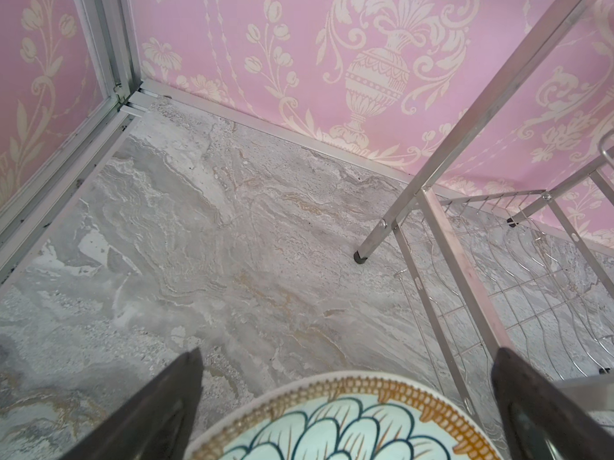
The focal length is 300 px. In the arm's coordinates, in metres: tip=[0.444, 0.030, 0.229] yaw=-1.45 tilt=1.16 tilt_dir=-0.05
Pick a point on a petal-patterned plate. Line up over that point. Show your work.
Petal-patterned plate: pixel (343, 418)
Spot straight below the gripper: (303, 389)
Error right in the picture ≈ 0.022 m
Error up in the picture ≈ -0.009 m
Picture right, in the arm's axes = (cos(yaw), sin(yaw)) = (cos(-1.45), sin(-1.45)) = (0.121, -0.993)
Picture up, in the arm's axes = (-sin(yaw), cos(yaw)) = (0.993, 0.121)
Move = error right · picture right + error up · picture up = 0.022 · (0.121, -0.993) + (-0.009) · (0.993, 0.121) = (-0.006, -0.023) m
New position = tip + move = (0.444, 0.030) + (-0.006, -0.023) = (0.438, 0.007) m
Distance to move = √((-0.006)² + (-0.023)²) = 0.024 m
Lined up already (within 0.02 m)? 0.024 ≥ 0.02, so no
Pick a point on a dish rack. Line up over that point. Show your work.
Dish rack: pixel (500, 285)
Spot straight below the gripper: (303, 389)
Error right in the picture ≈ 0.326 m
Error up in the picture ≈ 0.152 m
Picture right, in the arm's axes = (cos(yaw), sin(yaw)) = (cos(-1.45), sin(-1.45)) = (0.121, -0.993)
Picture up, in the arm's axes = (-sin(yaw), cos(yaw)) = (0.993, 0.121)
Move = error right · picture right + error up · picture up = 0.326 · (0.121, -0.993) + 0.152 · (0.993, 0.121) = (0.190, -0.305) m
New position = tip + move = (0.444, 0.030) + (0.190, -0.305) = (0.634, -0.275) m
Distance to move = √(0.190² + (-0.305)²) = 0.359 m
Lined up already (within 0.02 m)? 0.359 ≥ 0.02, so no
